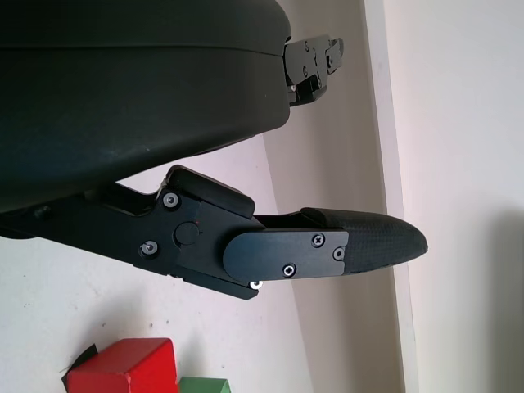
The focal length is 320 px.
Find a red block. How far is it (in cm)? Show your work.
Pixel: (135, 364)
Edge pixels: (79, 365), (174, 365)
Size in the image = 174 − 79 = 95 px
Real size ≈ 5.7 cm
Depth = focal length × real size ÷ size in the image = 320 × 5.7 ÷ 95 = 19.2 cm
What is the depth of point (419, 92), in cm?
42.5
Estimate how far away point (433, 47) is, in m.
0.401
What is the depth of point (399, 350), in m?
0.601
